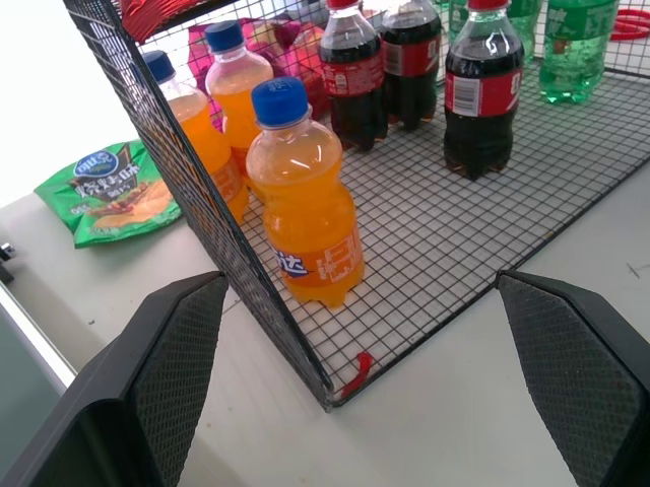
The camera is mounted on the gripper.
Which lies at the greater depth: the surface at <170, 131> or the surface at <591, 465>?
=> the surface at <170, 131>
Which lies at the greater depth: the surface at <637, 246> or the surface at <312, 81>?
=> the surface at <312, 81>
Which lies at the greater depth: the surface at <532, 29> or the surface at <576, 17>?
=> the surface at <532, 29>
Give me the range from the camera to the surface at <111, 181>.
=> roughly 18.4 inches
